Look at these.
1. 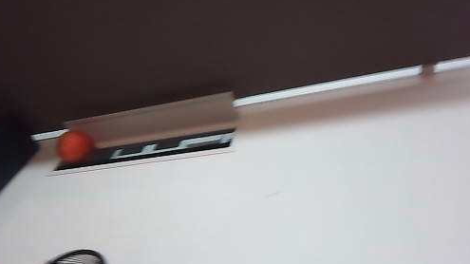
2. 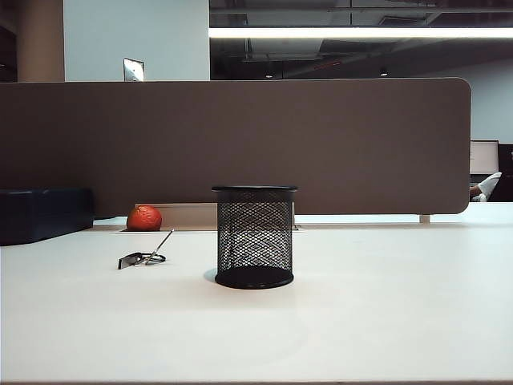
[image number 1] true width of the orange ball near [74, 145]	2.8 inches
